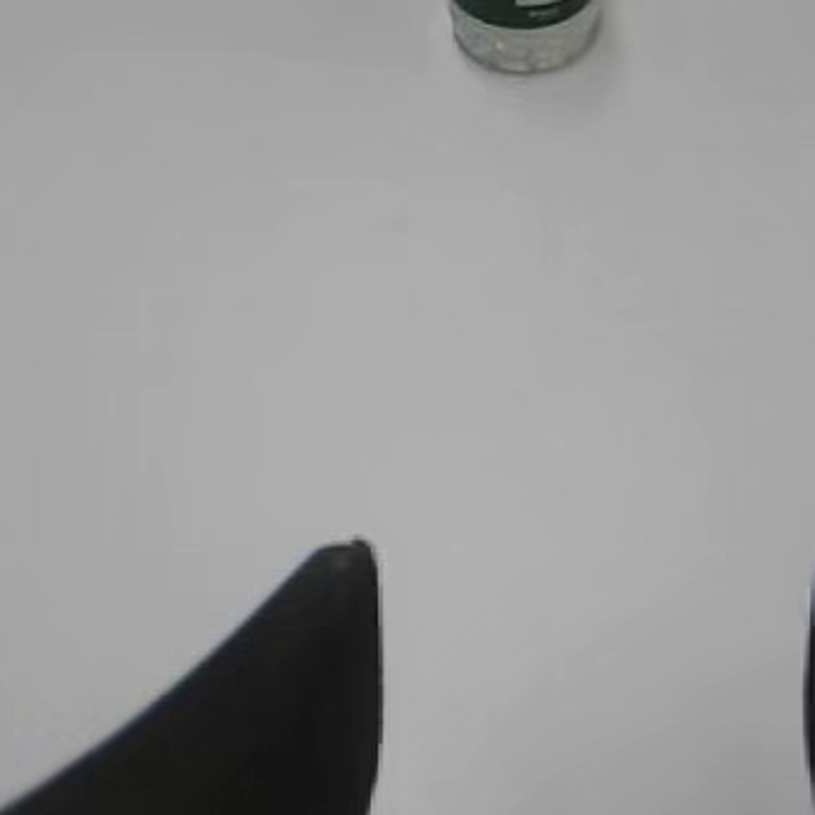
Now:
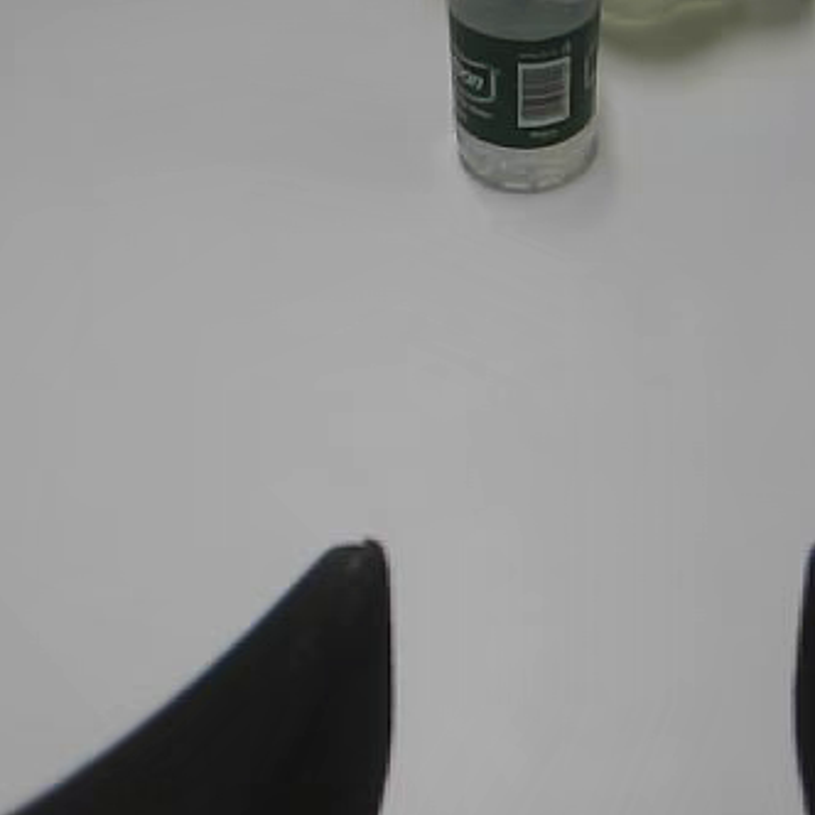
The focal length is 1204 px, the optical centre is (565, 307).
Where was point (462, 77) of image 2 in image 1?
out of view
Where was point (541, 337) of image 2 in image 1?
[539, 233]
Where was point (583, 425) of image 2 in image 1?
[583, 328]
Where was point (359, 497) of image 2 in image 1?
[351, 402]
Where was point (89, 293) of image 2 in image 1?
[65, 183]
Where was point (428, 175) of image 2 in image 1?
[420, 56]
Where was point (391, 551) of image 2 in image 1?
[384, 458]
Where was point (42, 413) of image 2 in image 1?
[20, 312]
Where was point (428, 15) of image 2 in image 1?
out of view
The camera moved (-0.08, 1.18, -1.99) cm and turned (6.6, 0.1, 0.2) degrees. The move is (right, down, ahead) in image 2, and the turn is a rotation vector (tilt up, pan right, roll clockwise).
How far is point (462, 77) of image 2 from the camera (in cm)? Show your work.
Same point in image 1: out of view, so can't triangulate
Estimated depth: about 46.3 cm
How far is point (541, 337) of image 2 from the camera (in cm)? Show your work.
Same point in image 1: (539, 233)
Lens distortion: small
Corrected for the turn = (539, 233) rotated by (-6.6, -0.1, -0.2) degrees = (537, 372)
Shift in y = 372 - 337 = 35 px
Pixels from centre = 372 - 307 = 65 px
Depth = (focal length * move down - pixels from centre * move ahead) / shift = (1204 * 1.18 - 65 * (-1.99)) / 35 = (1420.72 - (-129.35)) / 35 = 1550.07 / 35 = 44.3 cm
